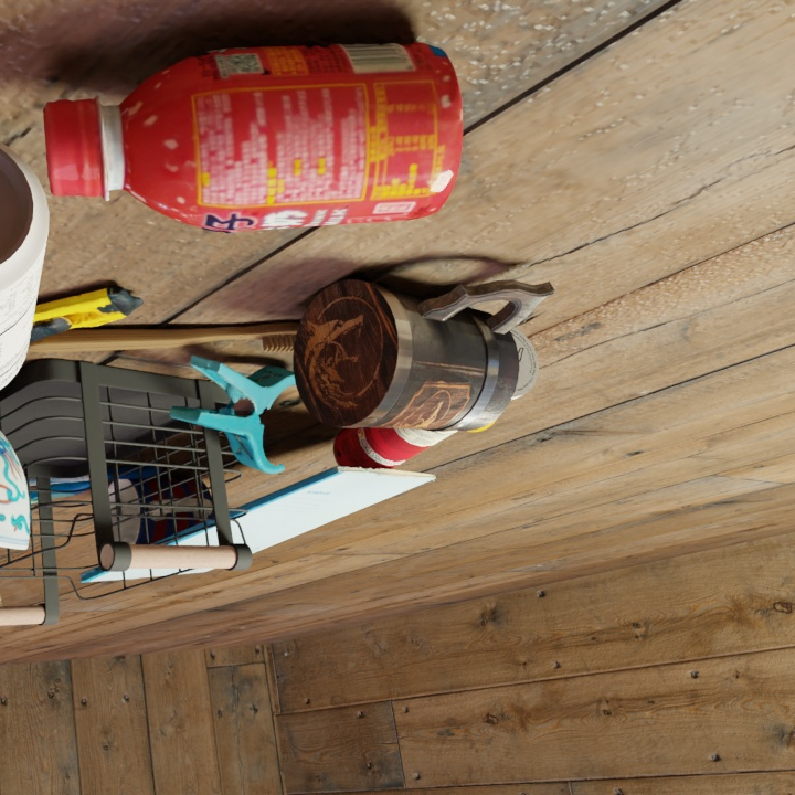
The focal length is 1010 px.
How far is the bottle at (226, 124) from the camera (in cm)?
35.0
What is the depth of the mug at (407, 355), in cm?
56.7
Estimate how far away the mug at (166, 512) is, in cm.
90.0
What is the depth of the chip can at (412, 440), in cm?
73.6
